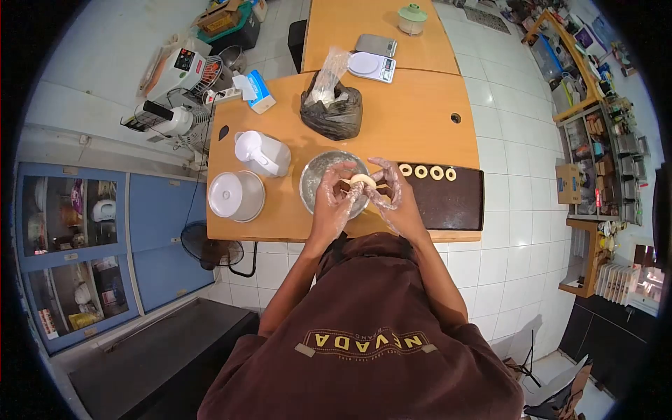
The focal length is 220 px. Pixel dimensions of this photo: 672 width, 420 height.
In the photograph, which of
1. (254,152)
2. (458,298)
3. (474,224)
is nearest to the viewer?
(458,298)

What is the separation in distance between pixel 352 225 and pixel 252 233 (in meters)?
0.418

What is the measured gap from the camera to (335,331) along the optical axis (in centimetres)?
25.0

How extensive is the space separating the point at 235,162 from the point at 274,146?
0.297 m

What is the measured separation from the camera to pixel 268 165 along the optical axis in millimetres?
614

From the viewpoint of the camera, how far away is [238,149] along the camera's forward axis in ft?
2.024

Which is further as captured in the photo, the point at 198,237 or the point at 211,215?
the point at 198,237

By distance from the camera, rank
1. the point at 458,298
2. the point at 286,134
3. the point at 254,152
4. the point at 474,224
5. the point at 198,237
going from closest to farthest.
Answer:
the point at 458,298
the point at 254,152
the point at 474,224
the point at 286,134
the point at 198,237

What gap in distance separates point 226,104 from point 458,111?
3.383ft

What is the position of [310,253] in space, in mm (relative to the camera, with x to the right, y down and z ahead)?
(-52, 62, 371)

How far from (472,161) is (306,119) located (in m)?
0.666

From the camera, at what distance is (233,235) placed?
0.868 metres

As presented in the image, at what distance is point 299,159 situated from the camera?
806mm

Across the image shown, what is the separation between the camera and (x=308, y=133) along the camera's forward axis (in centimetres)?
81.2

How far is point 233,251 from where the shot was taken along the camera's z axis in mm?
1529

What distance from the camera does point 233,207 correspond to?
0.714 m

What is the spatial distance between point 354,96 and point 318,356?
0.740 meters

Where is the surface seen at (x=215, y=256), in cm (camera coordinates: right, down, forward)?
(-91.5, 28.2, 136.8)

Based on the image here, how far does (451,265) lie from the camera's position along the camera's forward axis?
142.1 cm

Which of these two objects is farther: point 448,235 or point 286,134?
point 286,134

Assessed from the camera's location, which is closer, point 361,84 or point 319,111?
point 319,111

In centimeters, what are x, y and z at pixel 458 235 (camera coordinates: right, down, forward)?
(45.4, 6.8, 73.6)

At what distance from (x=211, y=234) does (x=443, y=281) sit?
3.064 ft
